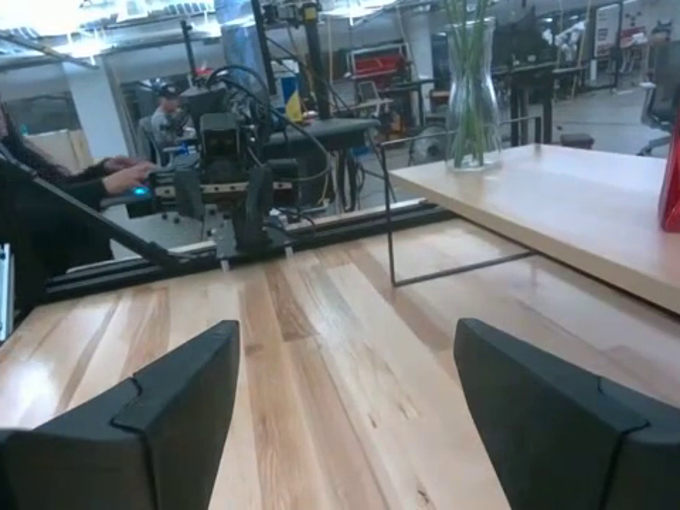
Q: Camera distance of pixel <193, 210>? Use cm. Leave out the unit.
A: 53.5
Q: Camera distance of pixel <70, 51>? Use cm. Leave out the unit.
A: 346.4
Q: Camera distance of pixel <527, 261>? Use cm. Leave out the unit.
A: 62.4
Q: Camera distance of pixel <584, 316>? Use cm. Leave out the unit.
A: 47.9
Q: Camera distance of pixel <612, 132>? Use cm. Leave out the unit.
A: 398.4
Q: Camera distance of pixel <302, 390>? Use cm. Leave out the unit.
A: 41.5
